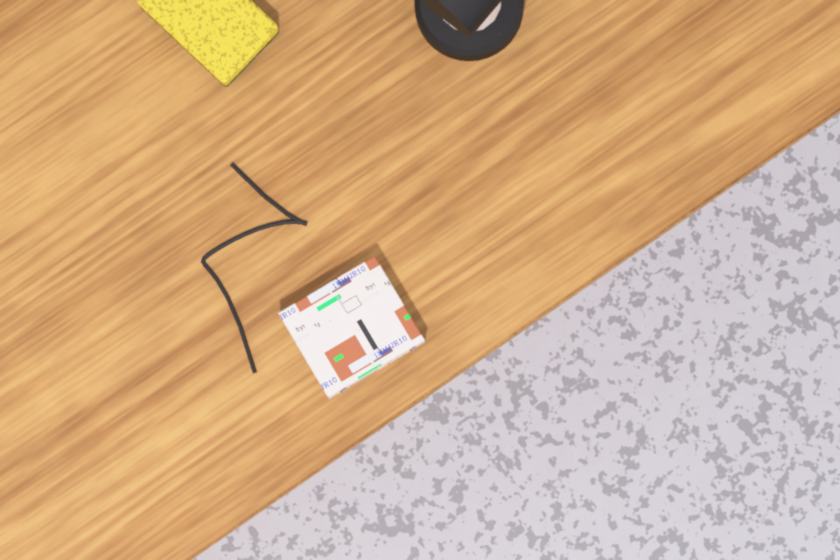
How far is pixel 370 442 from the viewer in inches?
129.61

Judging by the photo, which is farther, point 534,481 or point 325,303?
point 534,481

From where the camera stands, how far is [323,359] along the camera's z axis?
2.529 metres

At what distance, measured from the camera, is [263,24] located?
255.5 cm

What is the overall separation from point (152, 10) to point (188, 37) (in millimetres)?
34

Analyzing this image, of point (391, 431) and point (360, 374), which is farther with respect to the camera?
point (391, 431)

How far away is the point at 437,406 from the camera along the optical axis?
3.294 metres

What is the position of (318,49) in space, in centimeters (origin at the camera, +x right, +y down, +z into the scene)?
(-7.7, -17.4, 257.8)

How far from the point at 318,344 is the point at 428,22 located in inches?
9.94

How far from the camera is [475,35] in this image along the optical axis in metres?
2.541

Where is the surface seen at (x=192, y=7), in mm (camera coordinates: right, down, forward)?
(-170, -204, 2557)

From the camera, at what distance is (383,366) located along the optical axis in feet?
8.357

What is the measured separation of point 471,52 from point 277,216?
0.191 meters

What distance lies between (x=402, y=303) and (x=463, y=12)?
0.249 m

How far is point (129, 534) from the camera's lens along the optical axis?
254.8cm

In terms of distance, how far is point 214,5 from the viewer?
255.7 cm
